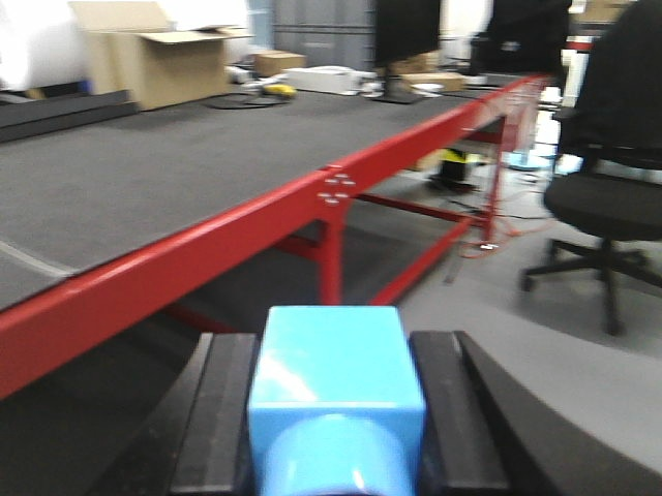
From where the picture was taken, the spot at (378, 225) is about 2.87 m away.
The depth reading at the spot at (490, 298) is 2.23 m.
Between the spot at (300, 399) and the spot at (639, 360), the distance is 2.11 m.
